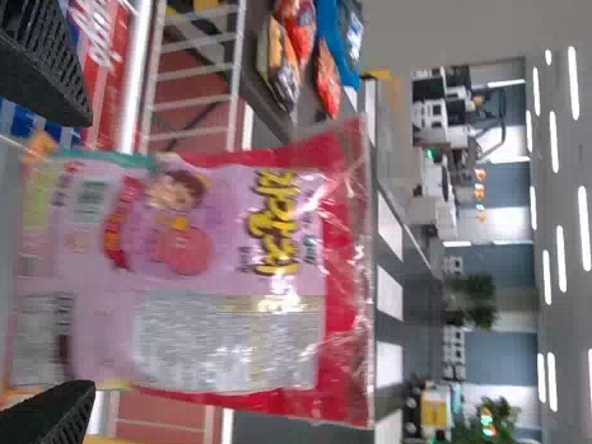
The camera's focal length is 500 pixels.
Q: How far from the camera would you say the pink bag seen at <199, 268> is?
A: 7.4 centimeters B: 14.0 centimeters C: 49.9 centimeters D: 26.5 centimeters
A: D
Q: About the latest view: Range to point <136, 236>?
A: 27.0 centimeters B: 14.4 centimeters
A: A
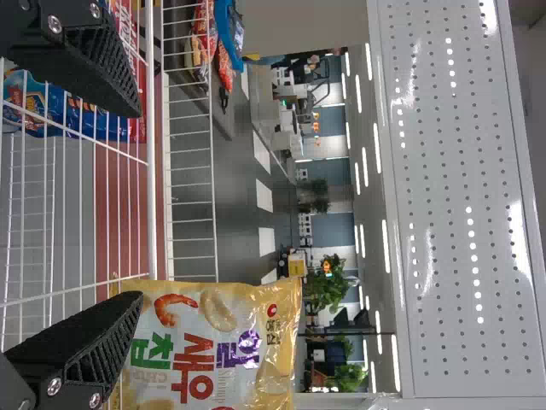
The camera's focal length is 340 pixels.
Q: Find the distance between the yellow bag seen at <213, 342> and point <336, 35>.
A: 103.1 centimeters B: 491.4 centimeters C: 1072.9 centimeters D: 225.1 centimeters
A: D
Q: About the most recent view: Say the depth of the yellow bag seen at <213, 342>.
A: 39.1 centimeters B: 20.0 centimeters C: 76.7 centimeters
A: A
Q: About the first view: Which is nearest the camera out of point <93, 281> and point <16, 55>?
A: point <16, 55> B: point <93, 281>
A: A
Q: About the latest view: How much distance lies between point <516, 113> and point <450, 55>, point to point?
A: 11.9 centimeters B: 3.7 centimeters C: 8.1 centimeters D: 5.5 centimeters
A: A
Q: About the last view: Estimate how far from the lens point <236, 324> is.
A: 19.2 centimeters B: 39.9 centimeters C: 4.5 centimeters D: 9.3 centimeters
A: B
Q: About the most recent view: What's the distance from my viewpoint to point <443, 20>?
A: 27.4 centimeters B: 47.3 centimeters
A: B
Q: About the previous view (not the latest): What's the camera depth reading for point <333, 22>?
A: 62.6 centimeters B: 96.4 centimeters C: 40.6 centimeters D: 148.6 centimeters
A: D
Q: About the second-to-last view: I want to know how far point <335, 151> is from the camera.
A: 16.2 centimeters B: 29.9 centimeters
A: B
